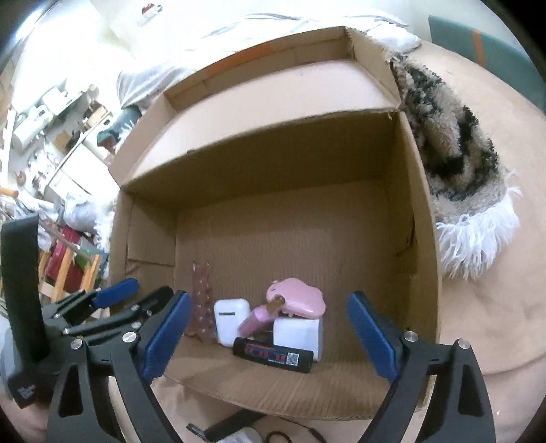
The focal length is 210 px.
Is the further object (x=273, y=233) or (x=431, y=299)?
(x=273, y=233)

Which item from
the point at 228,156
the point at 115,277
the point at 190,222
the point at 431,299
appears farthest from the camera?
the point at 190,222

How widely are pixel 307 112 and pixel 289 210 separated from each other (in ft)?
0.37

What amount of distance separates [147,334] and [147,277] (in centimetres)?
18.5

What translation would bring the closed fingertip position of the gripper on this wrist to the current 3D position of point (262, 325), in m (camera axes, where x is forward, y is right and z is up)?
(0.048, -0.009, -0.044)

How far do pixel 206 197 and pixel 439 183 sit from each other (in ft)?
0.88

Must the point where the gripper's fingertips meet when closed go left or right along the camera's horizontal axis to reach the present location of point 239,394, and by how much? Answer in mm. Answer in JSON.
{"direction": "left", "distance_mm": 23}

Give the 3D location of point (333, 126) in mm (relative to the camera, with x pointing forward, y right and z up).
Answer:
(119, 40, 71)

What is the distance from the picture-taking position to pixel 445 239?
13.6 centimetres

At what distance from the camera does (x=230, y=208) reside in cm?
24.7

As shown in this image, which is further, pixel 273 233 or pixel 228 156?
pixel 273 233

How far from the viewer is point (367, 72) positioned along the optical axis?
13.4cm

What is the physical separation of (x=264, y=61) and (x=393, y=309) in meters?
0.32

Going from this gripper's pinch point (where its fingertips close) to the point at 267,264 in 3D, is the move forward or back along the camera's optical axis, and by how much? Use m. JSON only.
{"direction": "forward", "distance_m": 0.087}

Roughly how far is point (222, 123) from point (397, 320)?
0.23m

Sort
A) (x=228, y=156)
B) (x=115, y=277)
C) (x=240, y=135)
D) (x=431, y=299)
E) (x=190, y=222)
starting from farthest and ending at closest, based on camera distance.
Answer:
(x=190, y=222) → (x=115, y=277) → (x=228, y=156) → (x=240, y=135) → (x=431, y=299)

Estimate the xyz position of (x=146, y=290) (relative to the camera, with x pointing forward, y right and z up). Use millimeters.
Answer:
(219, -152, -67)

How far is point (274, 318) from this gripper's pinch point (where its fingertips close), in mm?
57

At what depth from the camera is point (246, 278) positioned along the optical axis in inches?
8.73

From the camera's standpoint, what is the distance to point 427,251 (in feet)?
0.30

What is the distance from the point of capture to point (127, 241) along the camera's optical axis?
0.653 ft

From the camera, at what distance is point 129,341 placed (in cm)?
6.1

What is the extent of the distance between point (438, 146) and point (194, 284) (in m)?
0.33

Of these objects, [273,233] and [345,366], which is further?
[273,233]

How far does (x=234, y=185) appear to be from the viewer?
0.21 meters

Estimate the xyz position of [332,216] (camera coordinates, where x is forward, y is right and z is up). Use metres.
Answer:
(0.200, 0.060, 0.019)

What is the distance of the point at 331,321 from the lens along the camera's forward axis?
0.18m
